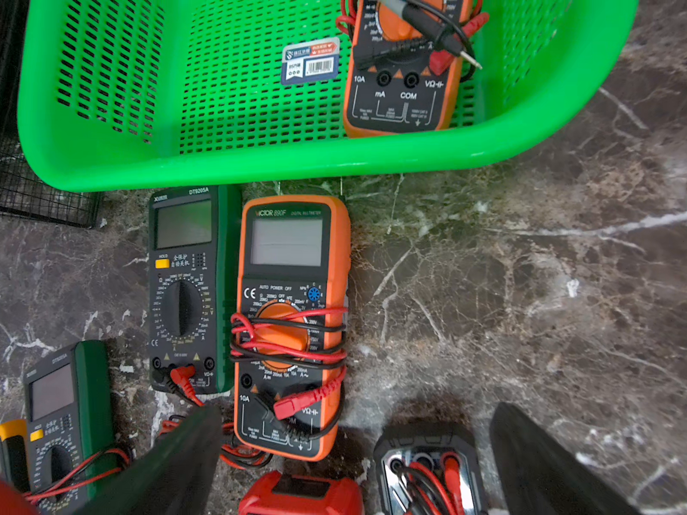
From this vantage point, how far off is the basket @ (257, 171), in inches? about 6.0 in
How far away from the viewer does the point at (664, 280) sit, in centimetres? about 17.1 cm
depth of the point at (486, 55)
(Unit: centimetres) about 20.9 cm
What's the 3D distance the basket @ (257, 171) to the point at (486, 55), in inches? about 7.3 in
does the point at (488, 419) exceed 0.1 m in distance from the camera yes
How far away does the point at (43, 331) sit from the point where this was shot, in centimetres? about 34.6 cm
